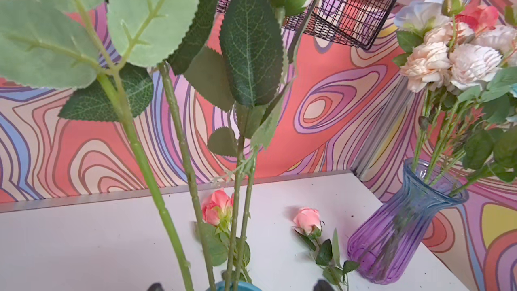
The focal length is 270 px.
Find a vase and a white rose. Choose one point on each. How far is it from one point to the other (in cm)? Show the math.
Vase: pixel (383, 244), depth ≈ 50.1 cm
White rose: pixel (474, 60), depth ≈ 38.2 cm
Gap in the image plane ≈ 29.0 cm
Depth gap = 50.1 - 38.2 = 11.9 cm
Total distance = √(gap in the image plane² + depth gap²) = √(29.0² + 11.9²) = 31.3 cm
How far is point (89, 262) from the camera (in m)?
0.42
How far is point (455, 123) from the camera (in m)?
0.43
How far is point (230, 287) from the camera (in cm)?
21.5
